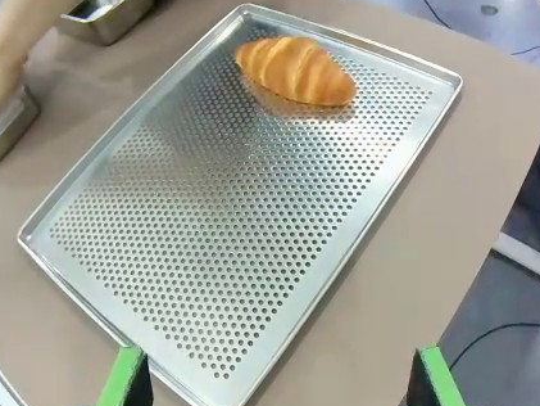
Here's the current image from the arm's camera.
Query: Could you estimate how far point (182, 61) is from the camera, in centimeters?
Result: 53.9
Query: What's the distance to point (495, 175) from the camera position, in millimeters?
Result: 401
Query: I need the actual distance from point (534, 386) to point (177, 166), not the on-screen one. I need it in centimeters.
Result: 111.1
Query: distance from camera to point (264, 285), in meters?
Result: 0.387
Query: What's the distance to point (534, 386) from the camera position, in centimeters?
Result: 103.6
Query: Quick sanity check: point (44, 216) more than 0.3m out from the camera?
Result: yep
